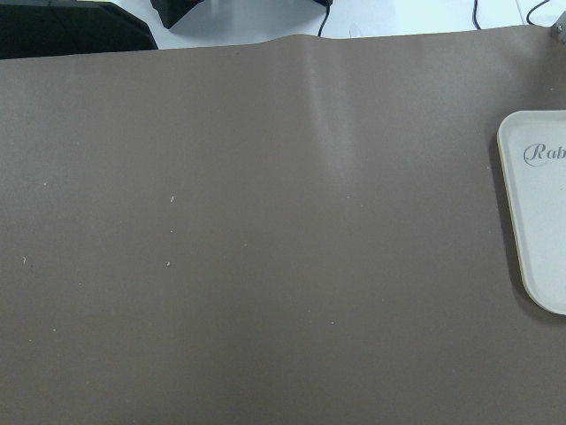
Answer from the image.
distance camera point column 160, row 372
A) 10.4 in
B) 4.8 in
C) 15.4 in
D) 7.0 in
C
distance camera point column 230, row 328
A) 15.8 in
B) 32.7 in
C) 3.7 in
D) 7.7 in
A
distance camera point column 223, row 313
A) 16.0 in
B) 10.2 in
A
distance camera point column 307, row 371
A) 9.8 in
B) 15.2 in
B
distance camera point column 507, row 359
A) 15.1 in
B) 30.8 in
A
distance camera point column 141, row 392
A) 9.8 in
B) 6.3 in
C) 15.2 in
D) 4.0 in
C
